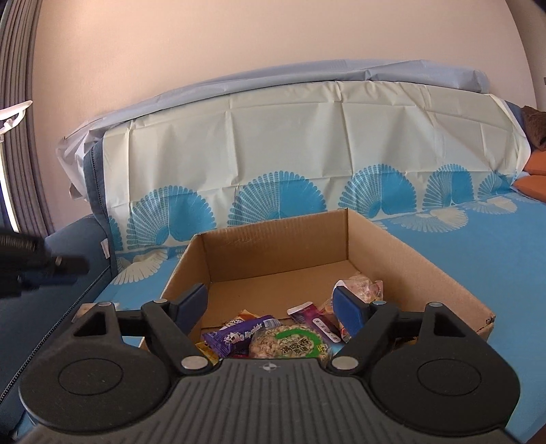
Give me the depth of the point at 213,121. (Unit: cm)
It's roughly 63.7 centimetres from the lens.

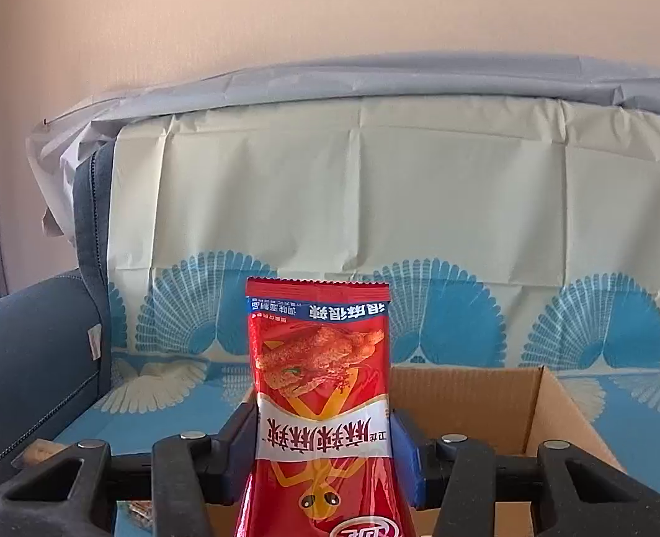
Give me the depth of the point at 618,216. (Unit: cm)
It's roughly 61.9 centimetres from the lens.

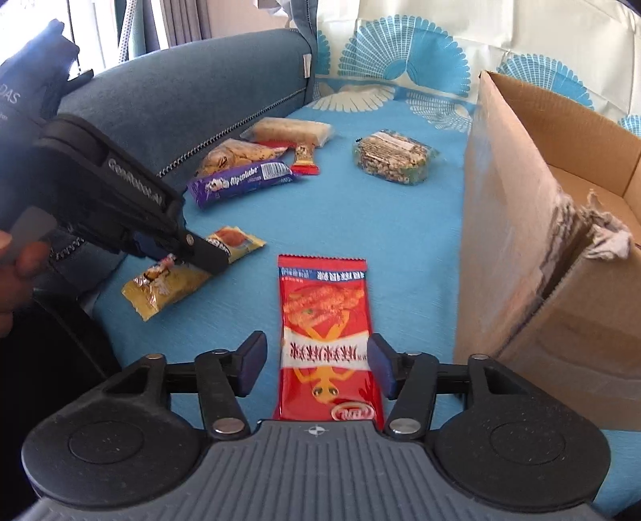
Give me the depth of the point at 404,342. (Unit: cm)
It's roughly 18.4 centimetres from the lens.

